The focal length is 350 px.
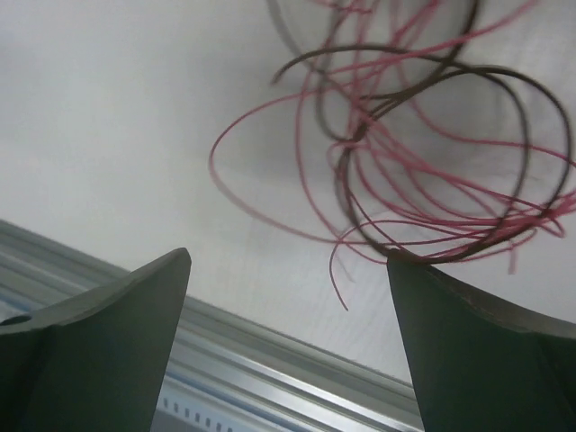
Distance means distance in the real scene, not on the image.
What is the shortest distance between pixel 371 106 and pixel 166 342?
0.411 feet

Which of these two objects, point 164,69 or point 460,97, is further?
point 164,69

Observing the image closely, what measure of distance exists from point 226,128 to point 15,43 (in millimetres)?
131

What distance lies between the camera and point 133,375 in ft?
0.324

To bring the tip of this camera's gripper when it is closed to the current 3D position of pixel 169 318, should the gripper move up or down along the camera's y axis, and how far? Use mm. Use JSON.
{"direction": "down", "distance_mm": 18}

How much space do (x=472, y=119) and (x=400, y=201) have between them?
0.046 metres

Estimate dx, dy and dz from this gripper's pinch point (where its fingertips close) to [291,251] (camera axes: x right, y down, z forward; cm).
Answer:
(0.3, 0.0, 5.4)

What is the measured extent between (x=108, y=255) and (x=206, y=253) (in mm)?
86

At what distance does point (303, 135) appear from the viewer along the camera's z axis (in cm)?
16.8

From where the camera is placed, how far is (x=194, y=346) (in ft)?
0.896

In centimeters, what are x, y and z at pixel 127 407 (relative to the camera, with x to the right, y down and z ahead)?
(-4.4, 5.1, 9.5)

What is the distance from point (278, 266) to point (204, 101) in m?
0.101

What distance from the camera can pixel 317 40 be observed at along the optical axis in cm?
14.6

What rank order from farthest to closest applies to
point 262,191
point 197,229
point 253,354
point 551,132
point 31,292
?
1. point 31,292
2. point 253,354
3. point 197,229
4. point 262,191
5. point 551,132

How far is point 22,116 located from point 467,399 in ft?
0.893

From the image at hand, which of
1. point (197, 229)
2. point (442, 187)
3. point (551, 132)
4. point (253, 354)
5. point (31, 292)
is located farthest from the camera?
point (31, 292)

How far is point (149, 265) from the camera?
0.121 m

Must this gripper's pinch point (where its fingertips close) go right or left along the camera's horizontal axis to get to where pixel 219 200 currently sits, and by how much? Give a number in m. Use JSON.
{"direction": "left", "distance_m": 0.039}

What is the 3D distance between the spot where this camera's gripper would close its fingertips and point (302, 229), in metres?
0.046

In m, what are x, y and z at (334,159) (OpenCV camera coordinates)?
(0.022, -0.029, 0.169)

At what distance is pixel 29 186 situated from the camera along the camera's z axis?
0.812 feet

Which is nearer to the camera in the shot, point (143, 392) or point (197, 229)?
point (143, 392)

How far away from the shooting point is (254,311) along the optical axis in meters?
0.237

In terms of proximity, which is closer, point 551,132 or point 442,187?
point 551,132

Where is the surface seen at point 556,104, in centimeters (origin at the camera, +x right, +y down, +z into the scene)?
(10.1, -4.4, 13.1)

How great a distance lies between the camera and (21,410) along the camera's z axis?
0.203 ft

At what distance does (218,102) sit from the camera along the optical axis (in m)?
0.173
